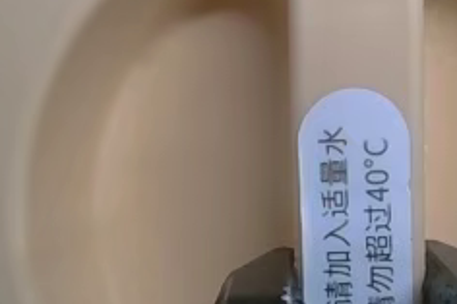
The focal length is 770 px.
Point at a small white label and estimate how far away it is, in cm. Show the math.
Position in the image: (357, 254)
Endpoints: (302, 260), (413, 257)
Span in pixels = sqrt((413 - 302)^2 + (260 - 257)^2) = 111 px
Real span: about 1.3 cm
Depth = focal length * real span / span in pixels = 770 * 1.3 / 111 = 9.0 cm
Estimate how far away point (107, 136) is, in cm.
10.8
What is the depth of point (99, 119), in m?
0.11
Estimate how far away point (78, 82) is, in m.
0.10
